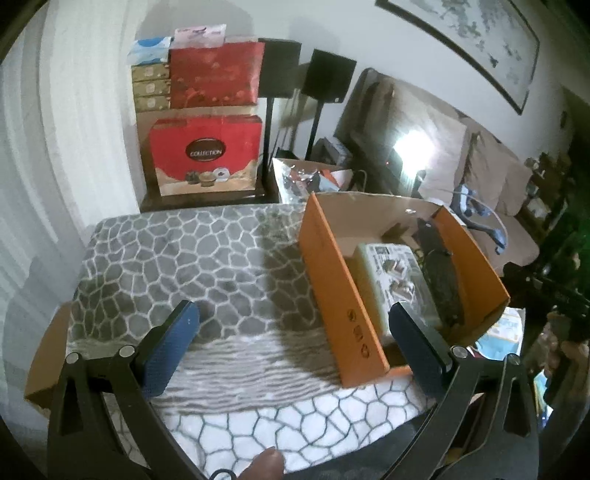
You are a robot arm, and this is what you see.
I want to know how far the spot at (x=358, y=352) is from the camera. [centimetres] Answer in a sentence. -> The estimated depth of the spot at (x=358, y=352) from the camera is 19.0 centimetres.
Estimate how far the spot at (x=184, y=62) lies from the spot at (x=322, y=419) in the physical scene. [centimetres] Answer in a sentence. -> From the spot at (x=322, y=419) to the spot at (x=184, y=62) it is 82.8 centimetres.
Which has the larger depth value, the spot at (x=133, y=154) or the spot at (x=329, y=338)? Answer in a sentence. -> Seen from the camera, of the spot at (x=133, y=154) and the spot at (x=329, y=338) the further one is the spot at (x=133, y=154).
